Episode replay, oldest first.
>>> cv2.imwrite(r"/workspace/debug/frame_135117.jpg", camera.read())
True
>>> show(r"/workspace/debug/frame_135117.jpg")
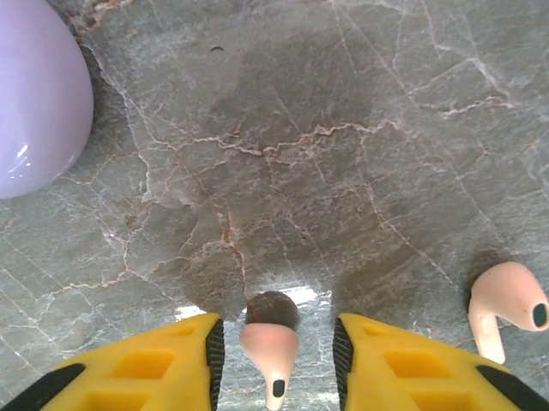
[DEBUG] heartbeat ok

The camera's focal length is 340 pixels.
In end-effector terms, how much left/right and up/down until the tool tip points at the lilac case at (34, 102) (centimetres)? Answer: 5 cm to the left; 6 cm up.
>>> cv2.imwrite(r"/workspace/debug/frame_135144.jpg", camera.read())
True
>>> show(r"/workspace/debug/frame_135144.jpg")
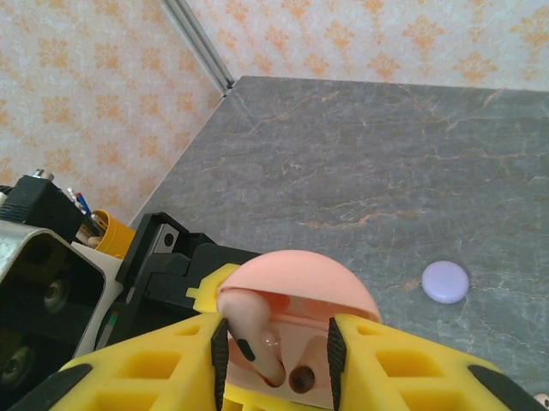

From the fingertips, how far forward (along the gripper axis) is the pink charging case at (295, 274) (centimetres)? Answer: 1 cm.
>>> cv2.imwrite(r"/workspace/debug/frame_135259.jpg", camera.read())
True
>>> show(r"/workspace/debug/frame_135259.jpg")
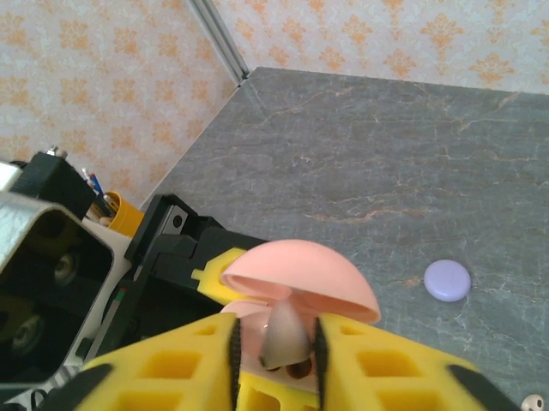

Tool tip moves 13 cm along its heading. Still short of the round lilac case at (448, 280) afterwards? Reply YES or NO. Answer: YES.
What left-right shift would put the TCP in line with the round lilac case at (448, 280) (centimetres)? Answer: 19 cm to the right.
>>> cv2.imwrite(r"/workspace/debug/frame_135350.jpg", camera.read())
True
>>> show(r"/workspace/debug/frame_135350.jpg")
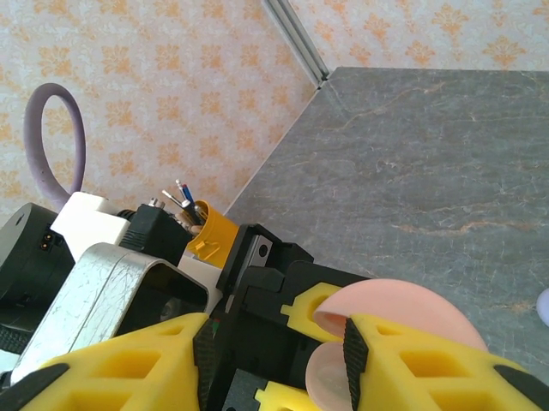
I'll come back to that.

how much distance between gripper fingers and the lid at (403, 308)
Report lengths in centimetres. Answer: 3 cm.
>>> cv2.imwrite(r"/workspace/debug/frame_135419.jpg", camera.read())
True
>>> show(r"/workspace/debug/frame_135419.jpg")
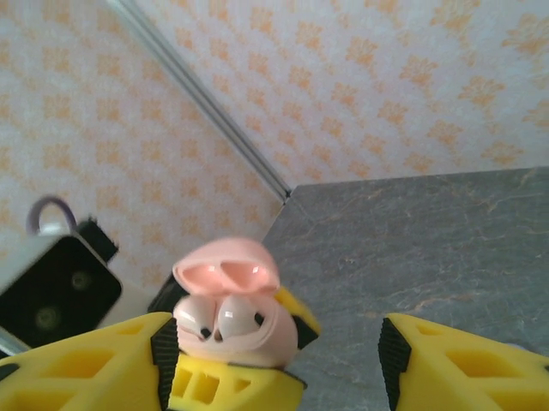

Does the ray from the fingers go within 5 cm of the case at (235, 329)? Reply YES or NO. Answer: YES.
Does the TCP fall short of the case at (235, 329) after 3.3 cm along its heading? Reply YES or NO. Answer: NO.
